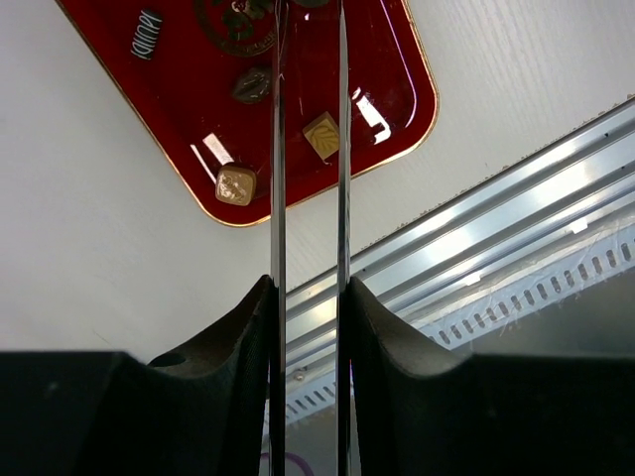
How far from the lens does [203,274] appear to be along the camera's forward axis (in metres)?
0.312

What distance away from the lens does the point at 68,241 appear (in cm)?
29.9

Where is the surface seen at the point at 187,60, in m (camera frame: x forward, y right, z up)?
(0.236, -0.080, 0.109)

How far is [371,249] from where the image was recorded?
301 mm

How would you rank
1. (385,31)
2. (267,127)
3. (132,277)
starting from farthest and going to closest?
(132,277) > (267,127) > (385,31)

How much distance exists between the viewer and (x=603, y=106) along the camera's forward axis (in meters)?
0.250

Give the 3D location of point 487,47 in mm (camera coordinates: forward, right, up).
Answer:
(234, 102, 117)

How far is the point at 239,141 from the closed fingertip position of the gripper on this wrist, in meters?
0.147

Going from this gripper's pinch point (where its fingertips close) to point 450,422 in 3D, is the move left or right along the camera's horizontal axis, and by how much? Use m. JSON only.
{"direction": "right", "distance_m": 0.018}

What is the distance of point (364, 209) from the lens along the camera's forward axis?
0.285m

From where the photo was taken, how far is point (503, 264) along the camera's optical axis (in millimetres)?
306

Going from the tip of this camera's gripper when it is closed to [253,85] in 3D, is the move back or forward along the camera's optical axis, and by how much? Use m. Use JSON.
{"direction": "forward", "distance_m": 0.084}

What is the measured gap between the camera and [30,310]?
33.1 cm

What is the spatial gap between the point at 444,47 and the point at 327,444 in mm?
387

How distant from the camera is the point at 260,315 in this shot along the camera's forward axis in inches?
4.16

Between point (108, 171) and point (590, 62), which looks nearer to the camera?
point (590, 62)

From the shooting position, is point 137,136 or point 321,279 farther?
point 321,279

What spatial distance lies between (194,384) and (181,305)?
0.302 meters

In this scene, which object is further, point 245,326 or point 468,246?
point 468,246

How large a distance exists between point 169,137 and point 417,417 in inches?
9.53

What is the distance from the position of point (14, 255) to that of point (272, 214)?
0.212 m

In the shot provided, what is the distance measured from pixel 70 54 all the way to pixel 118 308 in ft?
0.647

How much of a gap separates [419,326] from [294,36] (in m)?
0.245

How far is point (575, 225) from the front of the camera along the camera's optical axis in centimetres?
29.0

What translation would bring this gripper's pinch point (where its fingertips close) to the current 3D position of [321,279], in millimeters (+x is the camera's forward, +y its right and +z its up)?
(165, 6, -13)

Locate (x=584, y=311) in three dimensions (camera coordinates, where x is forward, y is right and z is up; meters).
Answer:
(0.328, 0.227, -0.061)

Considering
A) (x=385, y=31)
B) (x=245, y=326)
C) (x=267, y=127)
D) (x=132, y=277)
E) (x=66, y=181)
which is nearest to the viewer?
(x=245, y=326)
